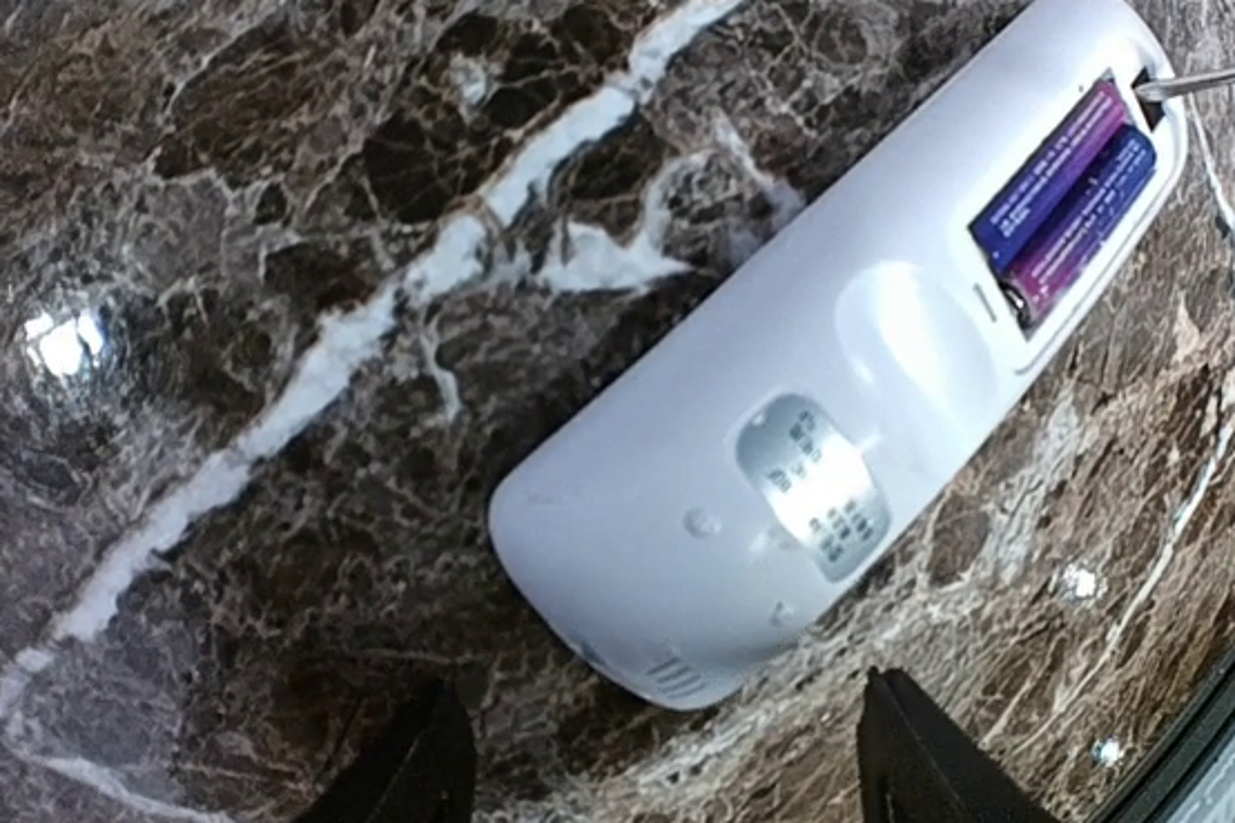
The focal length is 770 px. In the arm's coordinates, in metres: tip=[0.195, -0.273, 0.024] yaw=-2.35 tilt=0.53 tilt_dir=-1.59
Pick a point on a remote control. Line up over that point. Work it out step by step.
Remote control: pixel (848, 351)
Going straight down, the gripper lands at: (668, 714)
Gap right in the picture ~ 0.022 m
Gap up in the picture ~ 0.048 m
Picture right, in the arm's axes = (cos(yaw), sin(yaw)) = (cos(-2.35), sin(-2.35)) = (-0.703, -0.711)
Picture up, in the arm's axes = (-sin(yaw), cos(yaw)) = (0.711, -0.703)
Move = gap right * picture right + gap up * picture up = 0.022 * (-0.703, -0.711) + 0.048 * (0.711, -0.703) = (0.019, -0.049) m
Goal = tip + move = (0.195, -0.273) + (0.019, -0.049) = (0.214, -0.322) m
Distance to move = sqrt(0.019**2 + (-0.049)**2) = 0.053 m
Lined up before moving (within 0.02 m)? 0.053 >= 0.02, so no
